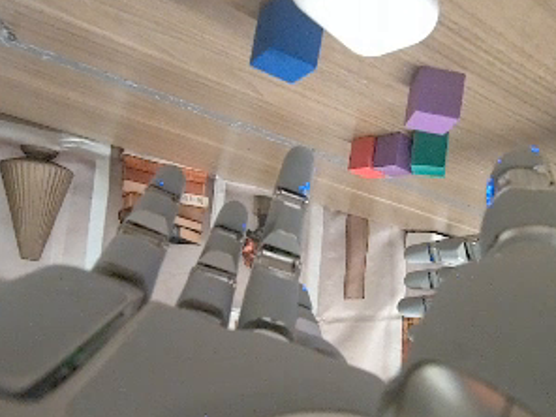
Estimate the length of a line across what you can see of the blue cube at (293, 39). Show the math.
True span ~ 3.1 cm
Edges: (256, 31), (320, 45)
Apparent span = sqrt((320 - 256)**2 + (45 - 31)**2) = 66 px
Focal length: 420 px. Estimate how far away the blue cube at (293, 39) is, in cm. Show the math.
Depth = focal length * true span / apparent span = 420 * 3.1 / 66 = 19.7 cm
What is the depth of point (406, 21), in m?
0.167
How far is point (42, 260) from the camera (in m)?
0.542
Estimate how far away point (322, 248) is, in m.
0.750
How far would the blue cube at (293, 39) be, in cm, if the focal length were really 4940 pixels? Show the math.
Depth = focal length * true span / apparent span = 4940 * 3.1 / 66 = 232.0 cm
